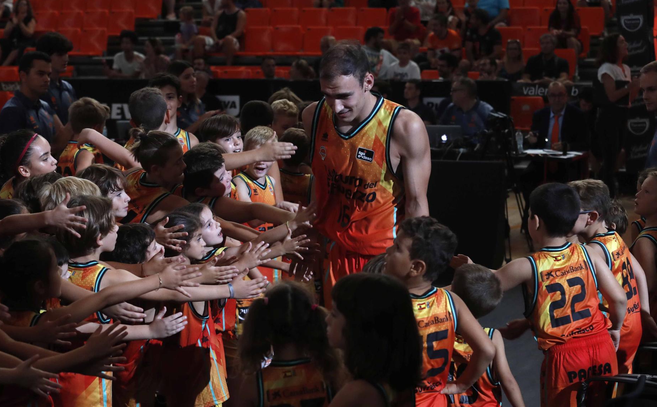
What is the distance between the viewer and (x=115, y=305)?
323cm

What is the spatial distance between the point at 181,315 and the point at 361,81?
1363 millimetres

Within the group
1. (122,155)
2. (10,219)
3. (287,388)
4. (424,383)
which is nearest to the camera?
(287,388)

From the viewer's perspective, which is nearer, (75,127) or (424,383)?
(424,383)

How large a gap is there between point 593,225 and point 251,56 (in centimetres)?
1153

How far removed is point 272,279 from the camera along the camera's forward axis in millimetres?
4734

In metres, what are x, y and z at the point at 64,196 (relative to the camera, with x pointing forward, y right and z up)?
(3.74, -1.27, 0.03)

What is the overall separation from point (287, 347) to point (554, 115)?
7812 mm

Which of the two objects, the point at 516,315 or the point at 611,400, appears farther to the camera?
the point at 516,315

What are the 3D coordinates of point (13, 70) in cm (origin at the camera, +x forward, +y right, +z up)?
(1438, -581, 246)

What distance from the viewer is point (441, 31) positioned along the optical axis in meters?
13.1

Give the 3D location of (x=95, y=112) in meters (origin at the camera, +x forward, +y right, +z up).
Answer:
(5.68, -1.70, 0.67)

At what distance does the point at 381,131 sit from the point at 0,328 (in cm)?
188

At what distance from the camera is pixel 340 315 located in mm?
2376

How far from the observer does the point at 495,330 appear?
11.0 feet

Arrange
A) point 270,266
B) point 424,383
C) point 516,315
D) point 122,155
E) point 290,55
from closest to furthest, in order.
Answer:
1. point 424,383
2. point 270,266
3. point 122,155
4. point 516,315
5. point 290,55

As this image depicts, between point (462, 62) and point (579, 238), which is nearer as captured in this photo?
point (579, 238)

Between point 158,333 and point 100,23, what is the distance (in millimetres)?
14934

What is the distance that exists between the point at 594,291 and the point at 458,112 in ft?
20.6

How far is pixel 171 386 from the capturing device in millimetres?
3717

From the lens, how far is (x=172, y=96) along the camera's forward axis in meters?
6.05

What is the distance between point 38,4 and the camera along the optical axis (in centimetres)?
1767

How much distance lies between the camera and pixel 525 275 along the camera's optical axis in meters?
3.50
